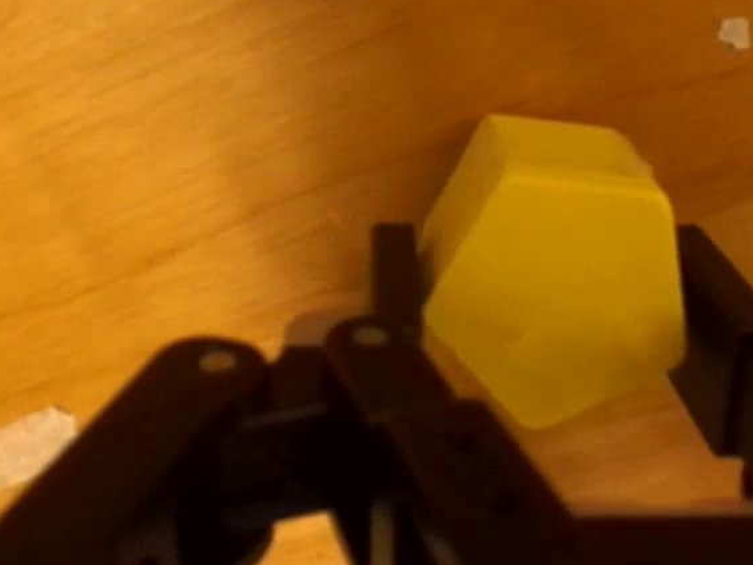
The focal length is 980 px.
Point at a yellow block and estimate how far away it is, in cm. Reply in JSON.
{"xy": [550, 243], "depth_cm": 14.2}
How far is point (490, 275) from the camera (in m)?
0.14
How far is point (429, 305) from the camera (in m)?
0.15
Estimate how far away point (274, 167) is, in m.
0.19
